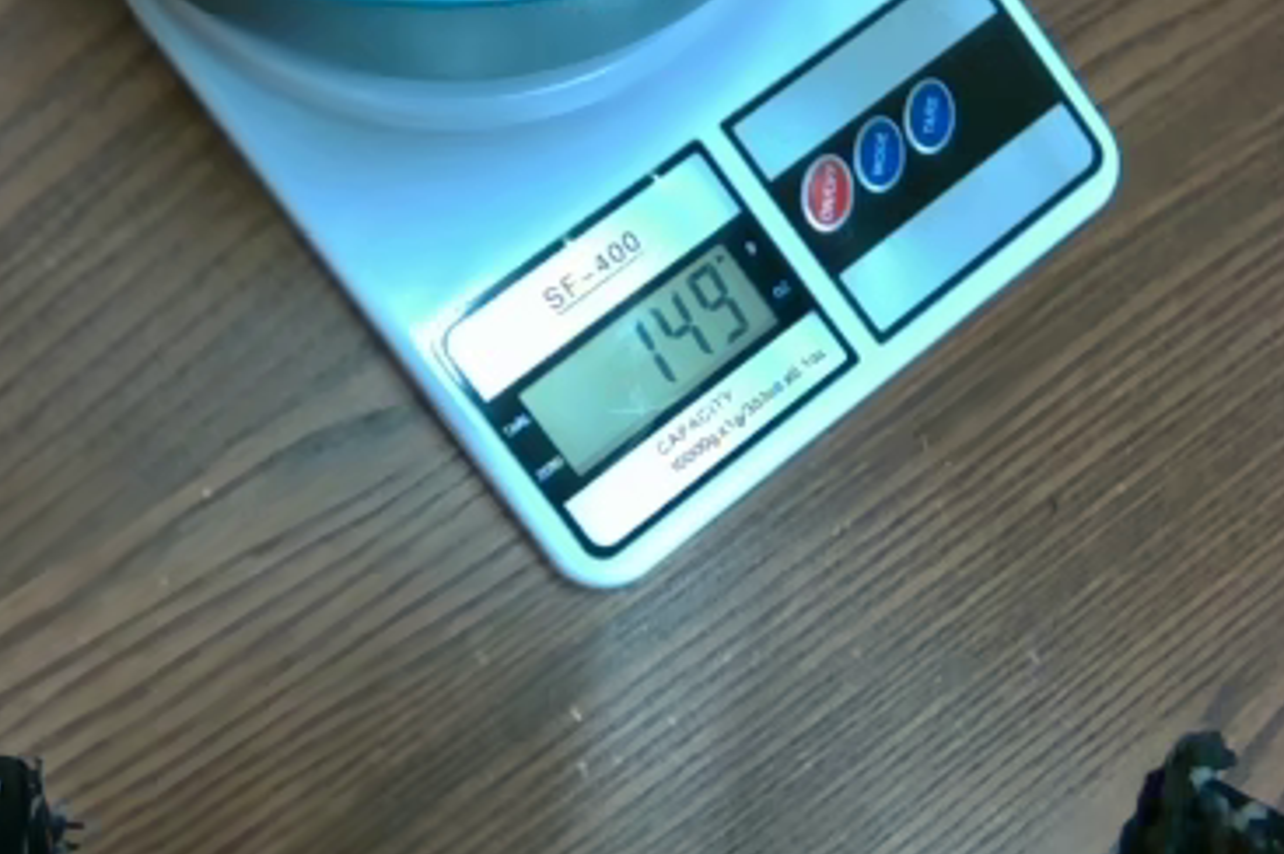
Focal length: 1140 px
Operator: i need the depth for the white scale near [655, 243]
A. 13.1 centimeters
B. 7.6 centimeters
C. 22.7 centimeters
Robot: C
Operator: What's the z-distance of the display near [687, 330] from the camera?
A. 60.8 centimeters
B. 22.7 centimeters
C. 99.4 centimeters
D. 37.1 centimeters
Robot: B
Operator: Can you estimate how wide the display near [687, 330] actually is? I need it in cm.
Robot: 2.1 centimeters
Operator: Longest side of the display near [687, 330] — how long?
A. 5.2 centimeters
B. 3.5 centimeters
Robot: A
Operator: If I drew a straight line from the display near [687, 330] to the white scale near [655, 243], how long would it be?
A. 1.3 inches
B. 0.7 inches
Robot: B
